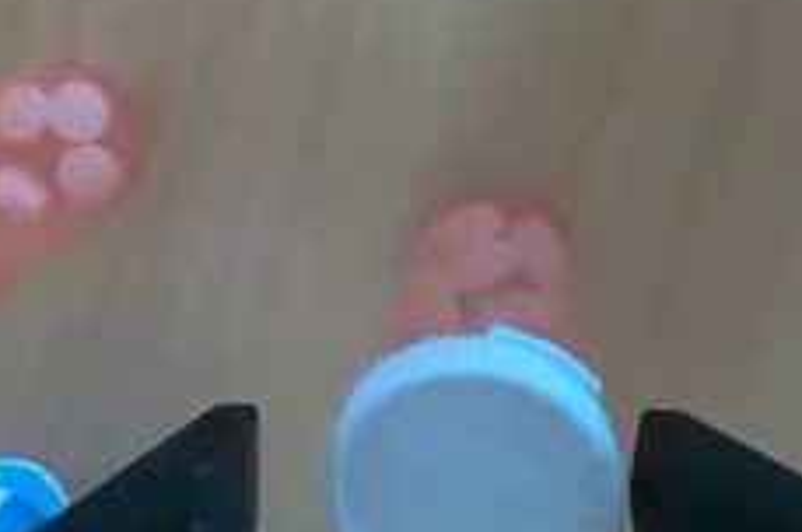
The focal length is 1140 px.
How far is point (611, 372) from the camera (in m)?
0.163
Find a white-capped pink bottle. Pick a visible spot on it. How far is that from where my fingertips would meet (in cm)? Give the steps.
Where the fingertips would meet: at (440, 451), depth ≈ 11.0 cm
White-capped pink bottle: at (474, 470), depth ≈ 10.3 cm
Forward = object depth - fingertip depth = 10.3 - 11.0 = -0.7 cm
Right of the fingertips ≈ 0.3 cm
Down from the fingertips ≈ 0.1 cm
Straight-line distance = sqrt(forward^2 + right^2 + down^2) = sqrt((-0.7)^2 + 0.3^2 + 0.1^2) = 0.8 cm
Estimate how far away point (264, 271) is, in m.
0.166
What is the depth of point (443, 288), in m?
0.163
